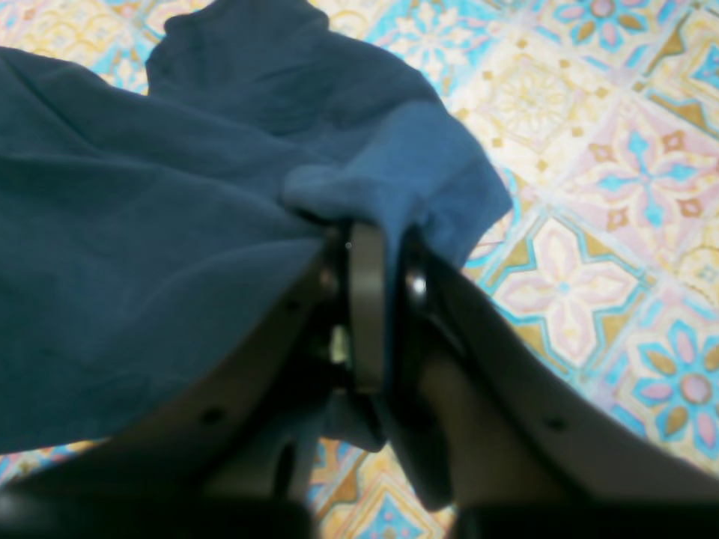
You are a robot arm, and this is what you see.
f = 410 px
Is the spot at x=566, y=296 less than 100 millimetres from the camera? No
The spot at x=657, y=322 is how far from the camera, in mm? 242
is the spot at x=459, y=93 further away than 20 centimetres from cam Yes
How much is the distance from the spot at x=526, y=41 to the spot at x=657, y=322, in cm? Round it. 21
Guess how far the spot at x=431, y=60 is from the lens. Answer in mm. 301
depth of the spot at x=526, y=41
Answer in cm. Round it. 29
